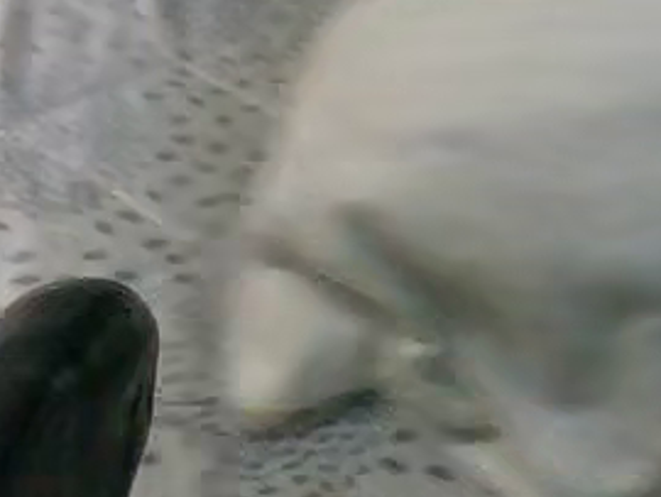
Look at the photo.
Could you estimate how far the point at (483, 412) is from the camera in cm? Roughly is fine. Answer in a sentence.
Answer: It's 30 centimetres away.
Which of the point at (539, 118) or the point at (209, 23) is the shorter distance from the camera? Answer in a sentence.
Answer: The point at (539, 118) sits closer.
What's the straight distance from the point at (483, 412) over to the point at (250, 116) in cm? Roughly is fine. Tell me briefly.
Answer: Around 20 centimetres.
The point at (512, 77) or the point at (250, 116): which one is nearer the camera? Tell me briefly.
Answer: Going with the point at (512, 77).
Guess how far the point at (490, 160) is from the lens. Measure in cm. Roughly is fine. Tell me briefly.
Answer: Estimated at 26 centimetres.
